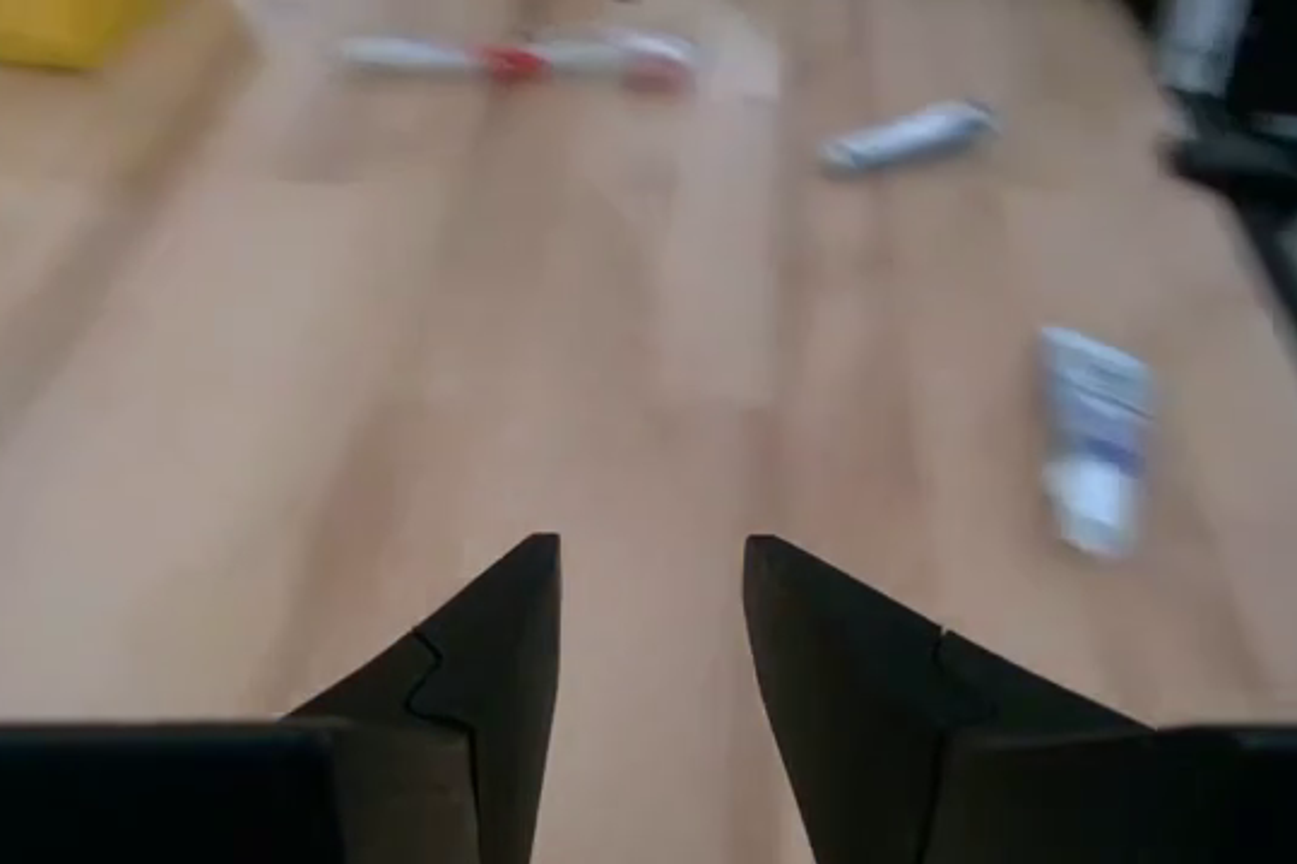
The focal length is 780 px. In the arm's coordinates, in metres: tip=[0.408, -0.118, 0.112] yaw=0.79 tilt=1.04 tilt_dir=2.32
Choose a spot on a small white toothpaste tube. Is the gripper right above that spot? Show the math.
Small white toothpaste tube: pixel (1096, 376)
Where the gripper would land: (598, 797)
Error right in the image ~ 0.174 m
Error up in the image ~ 0.134 m
Image right, in the arm's axes = (cos(yaw), sin(yaw)) = (cos(0.79), sin(0.79)) = (0.704, 0.710)
Image up, in the arm's axes = (-sin(yaw), cos(yaw)) = (-0.710, 0.704)
Move = error right * image right + error up * image up = 0.174 * (0.704, 0.710) + 0.134 * (-0.710, 0.704) = (0.027, 0.218) m
Target = tip + move = (0.408, -0.118) + (0.027, 0.218) = (0.435, 0.100) m
Length of the move = sqrt(0.027**2 + 0.218**2) = 0.220 m
Lined up (within 0.02 m)? 0.220 >= 0.02, so no
